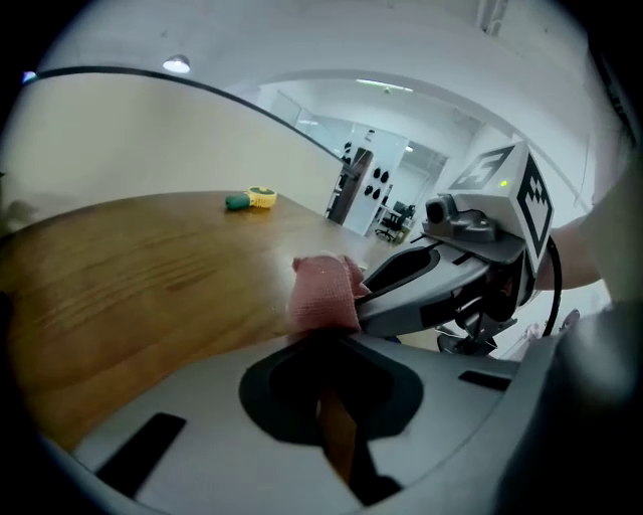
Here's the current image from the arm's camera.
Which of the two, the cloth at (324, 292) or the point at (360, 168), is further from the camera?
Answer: The point at (360, 168).
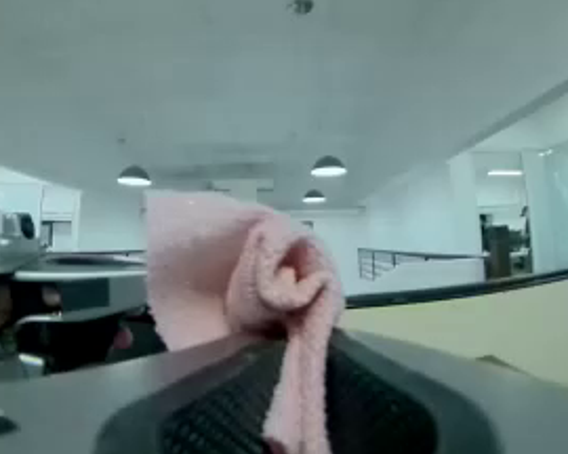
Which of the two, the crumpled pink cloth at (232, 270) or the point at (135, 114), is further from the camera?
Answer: The point at (135, 114).
